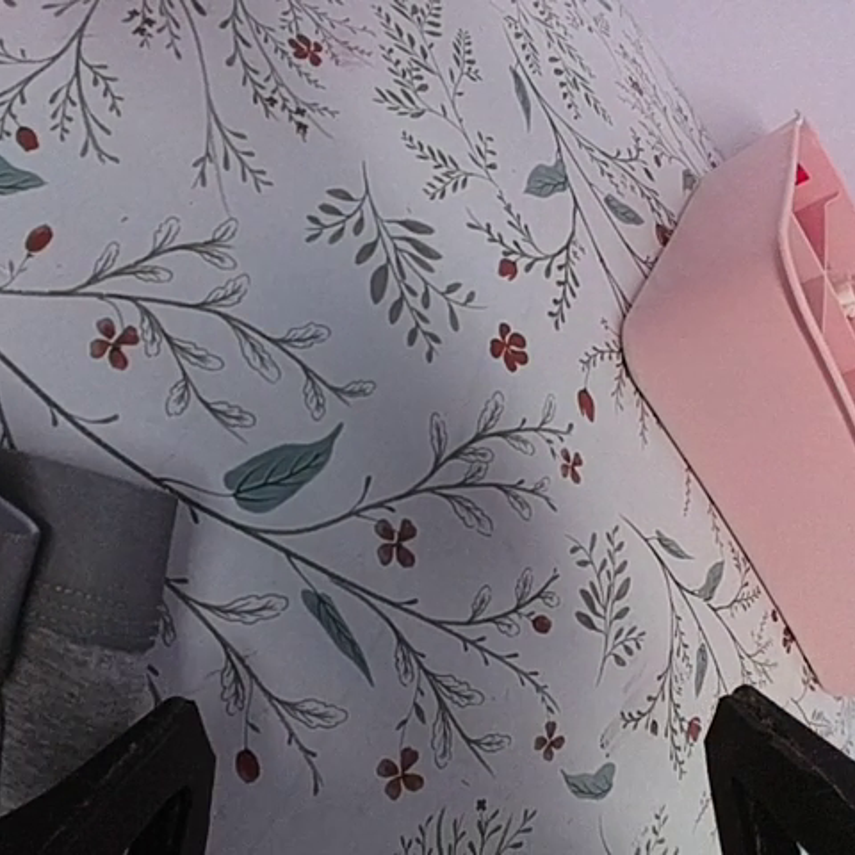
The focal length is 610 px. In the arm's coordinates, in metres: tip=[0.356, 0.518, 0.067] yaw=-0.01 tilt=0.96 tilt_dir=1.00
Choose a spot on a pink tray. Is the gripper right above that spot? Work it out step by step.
Pink tray: pixel (772, 351)
Going straight down, the gripper lands at: (326, 699)
Gap right in the image: about 0.125 m
Gap up in the image: about 0.100 m
Image right, in the arm's axes = (cos(yaw), sin(yaw)) = (cos(-0.01), sin(-0.01)) = (1.000, -0.010)
Image up, in the arm's axes = (-sin(yaw), cos(yaw)) = (0.010, 1.000)
Move = gap right * image right + gap up * image up = 0.125 * (1.000, -0.010) + 0.100 * (0.010, 1.000) = (0.126, 0.099) m
Target = tip + move = (0.356, 0.518) + (0.126, 0.099) = (0.482, 0.617) m
Distance to move = sqrt(0.126^2 + 0.099^2) = 0.160 m
Lined up (within 0.02 m)? 0.160 >= 0.02, so no
